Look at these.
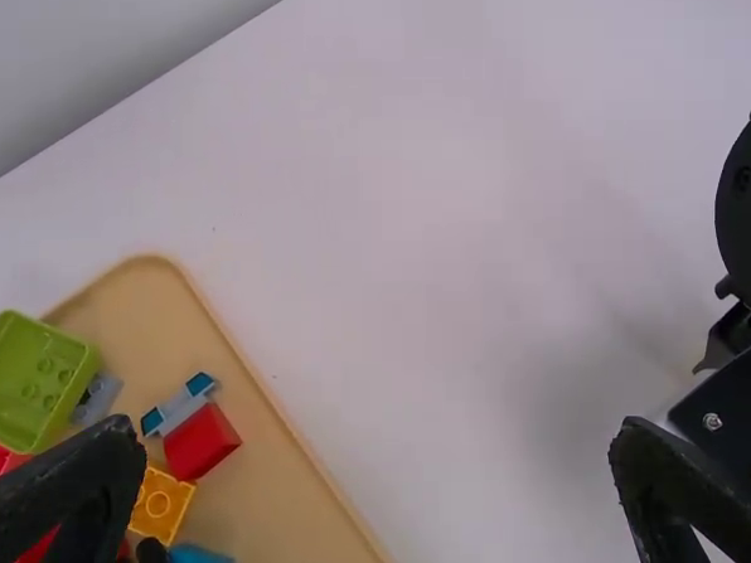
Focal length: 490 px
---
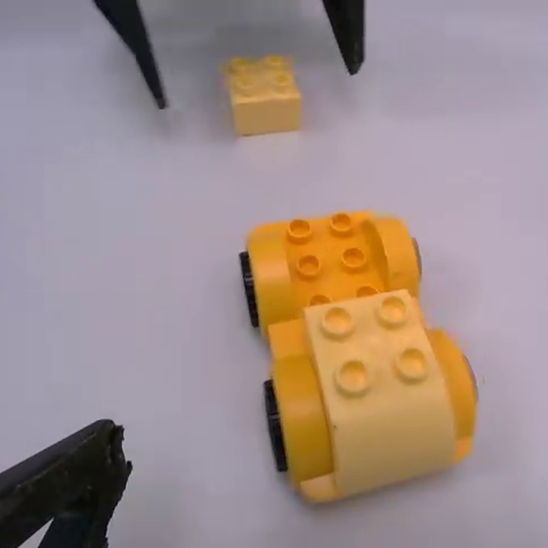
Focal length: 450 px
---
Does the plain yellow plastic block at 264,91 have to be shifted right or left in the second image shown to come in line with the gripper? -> right
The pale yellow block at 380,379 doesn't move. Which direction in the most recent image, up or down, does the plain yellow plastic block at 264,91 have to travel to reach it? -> down
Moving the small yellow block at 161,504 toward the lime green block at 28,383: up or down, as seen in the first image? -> up
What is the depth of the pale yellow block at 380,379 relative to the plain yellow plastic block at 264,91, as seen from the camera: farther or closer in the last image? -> closer
